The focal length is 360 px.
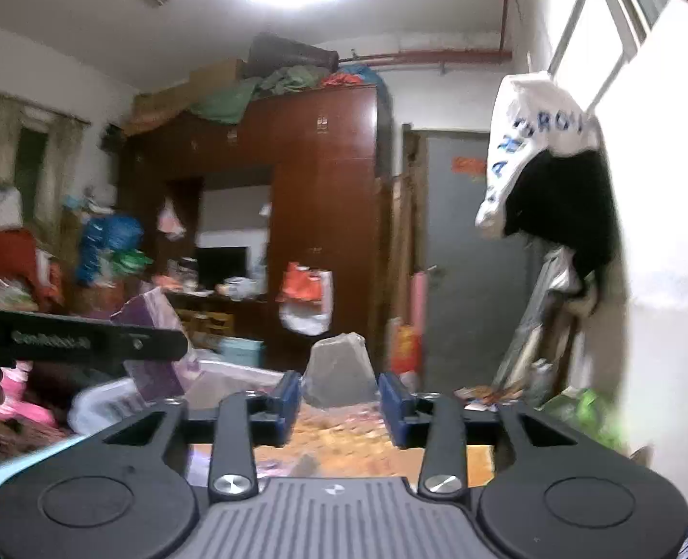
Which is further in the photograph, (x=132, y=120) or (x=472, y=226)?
(x=132, y=120)

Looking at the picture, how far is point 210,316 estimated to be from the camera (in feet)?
8.84

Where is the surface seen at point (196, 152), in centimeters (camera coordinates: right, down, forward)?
(-126.1, -110.0, 277.2)

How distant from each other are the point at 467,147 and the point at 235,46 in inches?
94.75

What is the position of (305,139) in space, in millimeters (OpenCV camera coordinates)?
(-279, -1014, 2467)

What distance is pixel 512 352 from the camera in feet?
5.34

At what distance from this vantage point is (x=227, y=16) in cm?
242.6

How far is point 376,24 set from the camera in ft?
8.36

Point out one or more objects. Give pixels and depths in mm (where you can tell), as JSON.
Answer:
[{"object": "grey-white plastic packet", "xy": [340, 374], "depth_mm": 134}, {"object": "purple packet", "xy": [154, 379]}, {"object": "basket", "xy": [118, 405], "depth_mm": 250}]

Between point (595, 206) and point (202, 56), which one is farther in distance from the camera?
point (202, 56)

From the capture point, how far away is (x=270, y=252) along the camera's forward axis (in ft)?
8.36

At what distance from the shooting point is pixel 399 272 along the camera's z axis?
8.554 feet

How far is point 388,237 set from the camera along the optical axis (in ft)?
8.43

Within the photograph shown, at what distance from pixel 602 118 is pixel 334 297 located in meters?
1.89

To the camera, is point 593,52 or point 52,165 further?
point 52,165

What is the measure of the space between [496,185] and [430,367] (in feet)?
5.85

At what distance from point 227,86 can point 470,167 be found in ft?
6.96

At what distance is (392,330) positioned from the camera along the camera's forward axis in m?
2.48
